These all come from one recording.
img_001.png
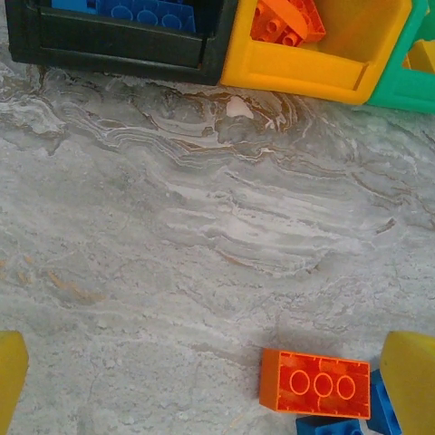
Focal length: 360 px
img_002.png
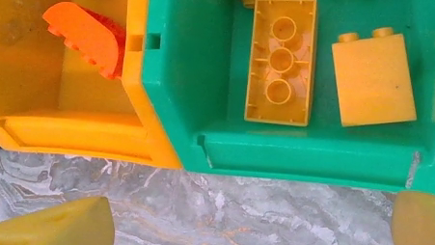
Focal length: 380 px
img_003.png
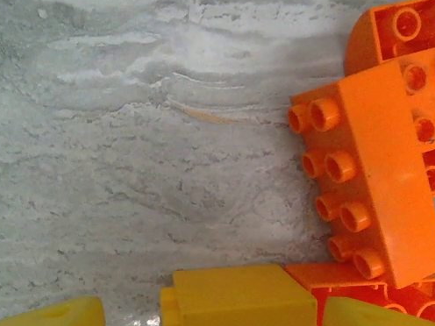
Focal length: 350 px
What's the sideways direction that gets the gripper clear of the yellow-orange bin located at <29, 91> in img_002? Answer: right
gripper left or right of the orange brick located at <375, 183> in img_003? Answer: left
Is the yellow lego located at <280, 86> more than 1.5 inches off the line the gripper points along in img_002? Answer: no
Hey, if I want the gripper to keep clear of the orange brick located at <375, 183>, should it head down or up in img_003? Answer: down
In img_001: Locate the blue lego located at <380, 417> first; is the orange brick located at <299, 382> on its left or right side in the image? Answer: left
